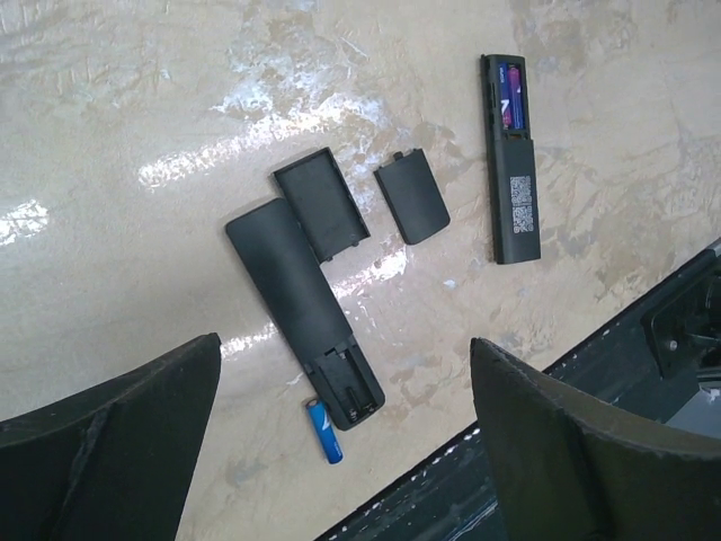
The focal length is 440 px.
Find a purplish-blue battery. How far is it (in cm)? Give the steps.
Pixel: (317, 410)
Edges: (312, 399), (337, 462)
Apparent size = √((337 - 312)² + (462 - 399)²) = 68 px
Physical size ≈ 4.5 cm
Depth = focal length × physical size / apparent size = 440 × 4.5 / 68 = 29.1 cm
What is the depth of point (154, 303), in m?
0.236
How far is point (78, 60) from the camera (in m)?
0.214
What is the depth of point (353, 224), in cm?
27.7
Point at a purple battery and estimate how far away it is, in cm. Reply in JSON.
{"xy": [514, 73], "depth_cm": 31.3}
